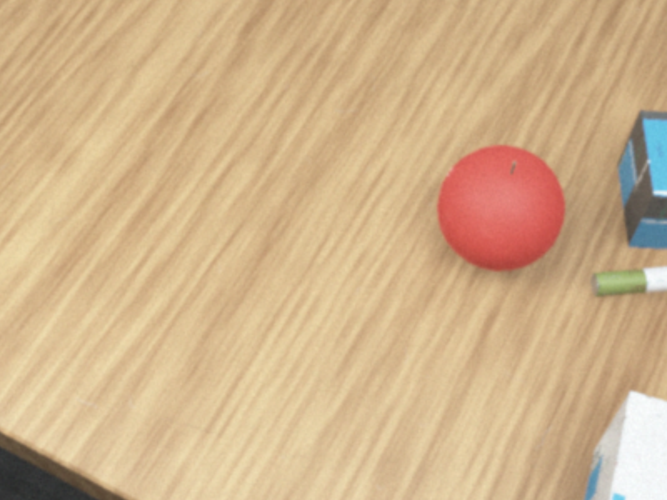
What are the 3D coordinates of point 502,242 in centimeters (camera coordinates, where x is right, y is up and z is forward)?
(9.4, 0.4, 66.0)

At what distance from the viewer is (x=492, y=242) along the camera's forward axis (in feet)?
2.169

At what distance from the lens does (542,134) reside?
76.7 centimetres

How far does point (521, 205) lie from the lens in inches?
25.82

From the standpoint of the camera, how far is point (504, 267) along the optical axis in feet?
2.225

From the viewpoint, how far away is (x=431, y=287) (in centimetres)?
69.9

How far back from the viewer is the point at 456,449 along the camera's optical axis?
0.644 meters

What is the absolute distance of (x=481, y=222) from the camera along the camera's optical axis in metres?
0.659

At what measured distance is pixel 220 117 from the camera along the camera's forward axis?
0.759 metres

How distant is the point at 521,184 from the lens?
660 millimetres
